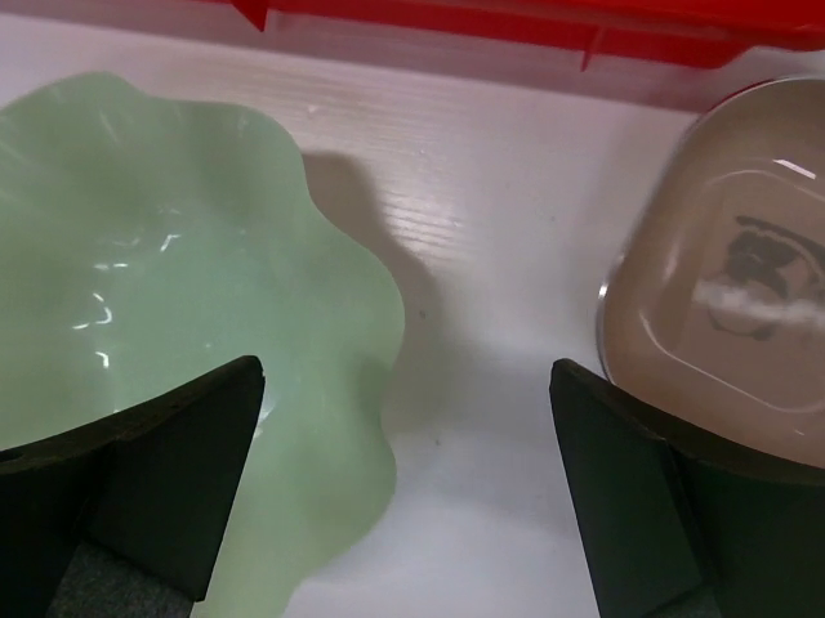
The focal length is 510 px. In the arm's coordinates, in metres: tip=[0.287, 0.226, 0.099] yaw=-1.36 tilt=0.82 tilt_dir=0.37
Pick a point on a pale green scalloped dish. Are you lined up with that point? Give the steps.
Pale green scalloped dish: pixel (170, 250)
Spot straight below the gripper: (444, 334)
Offset right in the image ≈ -0.136 m
Offset up in the image ≈ 0.039 m
Image right, in the arm's axes = (cos(yaw), sin(yaw)) = (cos(-1.36), sin(-1.36)) = (0.209, -0.978)
Image up, in the arm's axes = (-sin(yaw), cos(yaw)) = (0.978, 0.209)
Move = offset right · image right + offset up · image up = -0.136 · (0.209, -0.978) + 0.039 · (0.978, 0.209) = (0.010, 0.141) m
New position = tip + move = (0.287, 0.226) + (0.010, 0.141) = (0.297, 0.367) m
Length of the move = √(0.010² + 0.141²) = 0.141 m
Lined up (within 0.02 m)? 0.141 ≥ 0.02, so no
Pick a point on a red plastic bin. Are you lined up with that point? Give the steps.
Red plastic bin: pixel (694, 32)
Spot straight below the gripper: (444, 334)
Offset right in the image ≈ 0.087 m
Offset up in the image ≈ 0.103 m
Image right, in the arm's axes = (cos(yaw), sin(yaw)) = (cos(-1.36), sin(-1.36)) = (0.209, -0.978)
Image up, in the arm's axes = (-sin(yaw), cos(yaw)) = (0.978, 0.209)
Move = offset right · image right + offset up · image up = 0.087 · (0.209, -0.978) + 0.103 · (0.978, 0.209) = (0.119, -0.064) m
New position = tip + move = (0.287, 0.226) + (0.119, -0.064) = (0.406, 0.162) m
Length of the move = √(0.119² + (-0.064)²) = 0.135 m
Lined up (within 0.02 m)? 0.135 ≥ 0.02, so no
